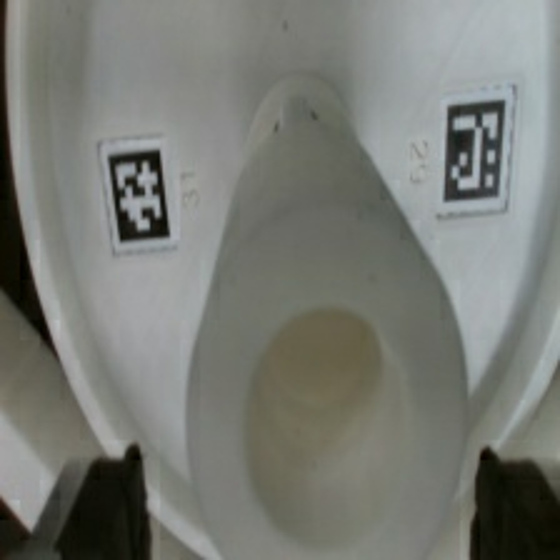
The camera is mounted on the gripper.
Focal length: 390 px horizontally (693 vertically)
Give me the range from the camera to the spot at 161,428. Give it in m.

0.18 metres.

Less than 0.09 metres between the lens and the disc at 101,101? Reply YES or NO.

NO.

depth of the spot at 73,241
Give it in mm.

158 millimetres.

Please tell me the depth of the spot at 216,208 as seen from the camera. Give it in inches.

6 inches.

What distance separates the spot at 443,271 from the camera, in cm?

15 centimetres.

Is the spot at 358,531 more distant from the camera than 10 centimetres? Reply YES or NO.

NO.

